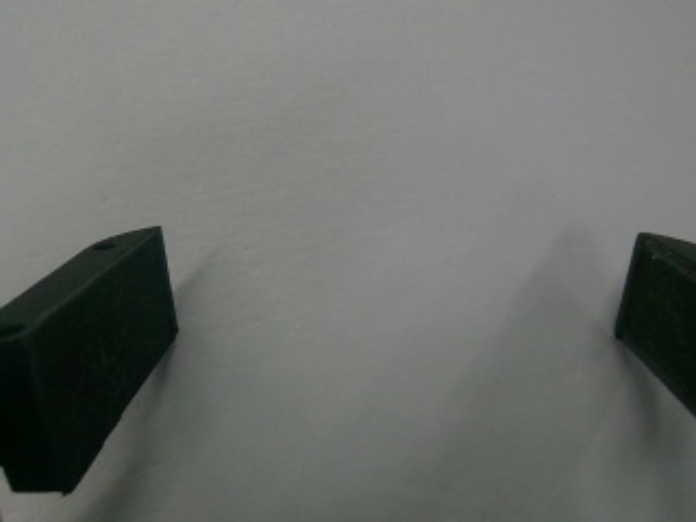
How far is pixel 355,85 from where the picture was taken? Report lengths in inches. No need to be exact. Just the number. 5
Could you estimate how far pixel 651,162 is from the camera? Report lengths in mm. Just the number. 121
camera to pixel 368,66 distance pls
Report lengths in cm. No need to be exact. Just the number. 13
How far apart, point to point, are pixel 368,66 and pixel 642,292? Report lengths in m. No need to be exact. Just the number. 0.09
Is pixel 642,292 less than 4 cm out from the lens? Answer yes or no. no
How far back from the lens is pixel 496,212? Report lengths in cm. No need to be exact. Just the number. 11
